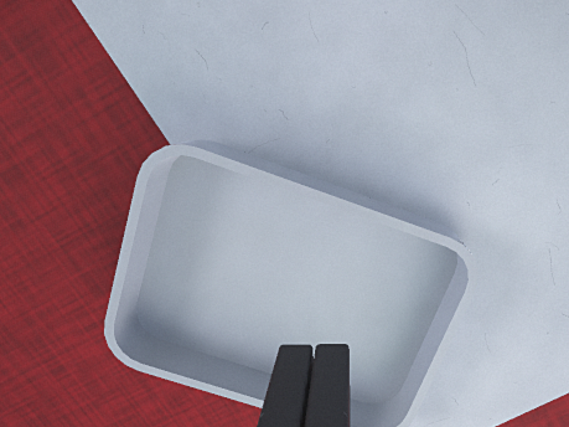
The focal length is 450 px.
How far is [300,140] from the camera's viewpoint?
196 millimetres

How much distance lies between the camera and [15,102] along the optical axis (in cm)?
21.5

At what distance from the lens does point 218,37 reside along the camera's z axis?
0.192m

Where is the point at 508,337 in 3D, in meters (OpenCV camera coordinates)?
(0.110, 0.061, 0.202)

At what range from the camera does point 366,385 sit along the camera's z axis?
8.52 inches

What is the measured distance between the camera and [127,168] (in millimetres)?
215

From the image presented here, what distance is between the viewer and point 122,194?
218 millimetres

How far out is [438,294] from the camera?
199mm

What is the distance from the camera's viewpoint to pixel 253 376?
21.7 centimetres

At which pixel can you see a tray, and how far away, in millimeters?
(283, 282), 210 millimeters
